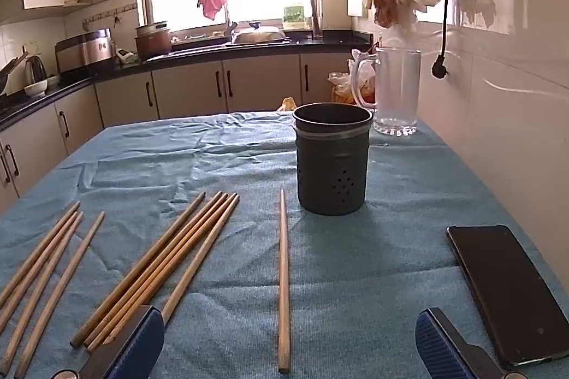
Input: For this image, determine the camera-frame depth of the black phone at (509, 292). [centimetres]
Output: 22.7 centimetres
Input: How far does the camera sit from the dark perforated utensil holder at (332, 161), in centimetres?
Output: 31.6 centimetres
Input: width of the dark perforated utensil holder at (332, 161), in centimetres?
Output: 7.2 centimetres
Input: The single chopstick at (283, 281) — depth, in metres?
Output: 0.262 metres
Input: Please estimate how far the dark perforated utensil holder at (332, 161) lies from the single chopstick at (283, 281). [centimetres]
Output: 12.6 centimetres
